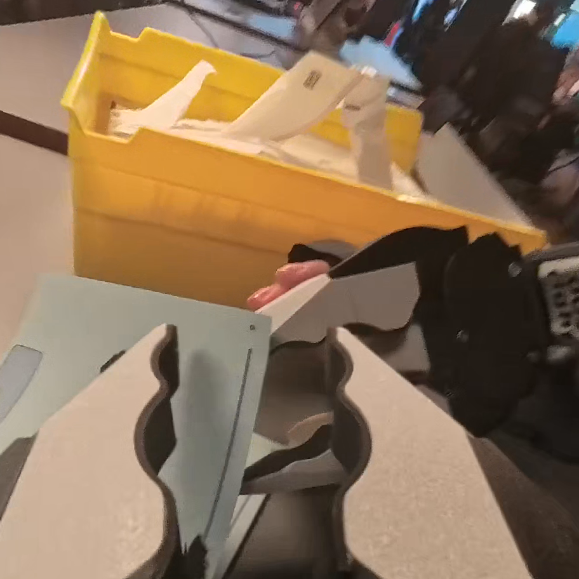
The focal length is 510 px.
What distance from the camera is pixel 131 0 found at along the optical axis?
1853 millimetres

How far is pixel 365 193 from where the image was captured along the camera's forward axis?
291 mm

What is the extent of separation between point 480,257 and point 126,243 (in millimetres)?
183

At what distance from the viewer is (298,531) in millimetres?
200

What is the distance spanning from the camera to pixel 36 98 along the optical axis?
529 millimetres

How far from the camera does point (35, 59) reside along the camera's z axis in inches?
24.97

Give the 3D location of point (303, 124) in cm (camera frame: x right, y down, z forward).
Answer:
(0.7, -10.7, 38.0)

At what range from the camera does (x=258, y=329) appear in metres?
0.170

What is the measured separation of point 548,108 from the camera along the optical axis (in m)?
4.136

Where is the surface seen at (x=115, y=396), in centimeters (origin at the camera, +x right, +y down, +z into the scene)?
(-3.6, 2.2, 10.0)

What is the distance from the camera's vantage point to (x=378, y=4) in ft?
12.931

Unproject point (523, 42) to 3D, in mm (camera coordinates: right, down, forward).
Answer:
(1691, -1727, 4286)

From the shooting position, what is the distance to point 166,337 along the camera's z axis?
12.3 centimetres
